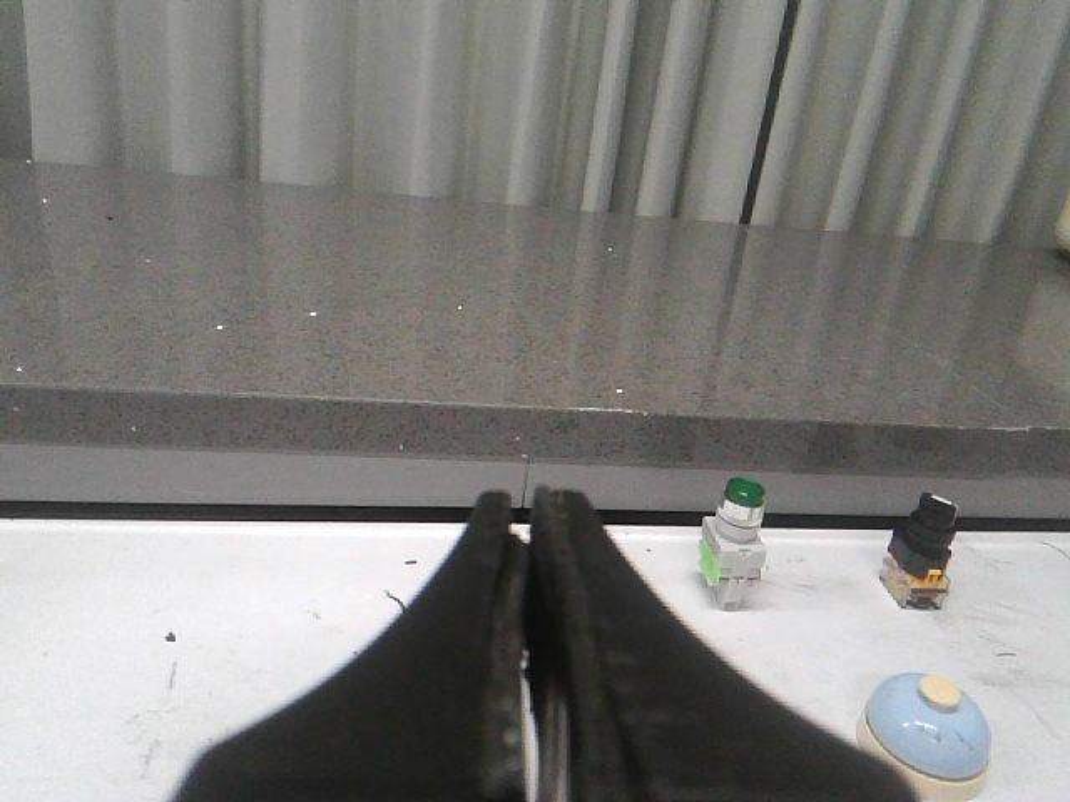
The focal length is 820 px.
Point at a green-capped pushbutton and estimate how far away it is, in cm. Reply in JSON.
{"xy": [744, 492], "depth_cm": 50.7}
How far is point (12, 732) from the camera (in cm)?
38.8
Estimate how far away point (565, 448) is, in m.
0.570
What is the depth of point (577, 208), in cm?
118.0
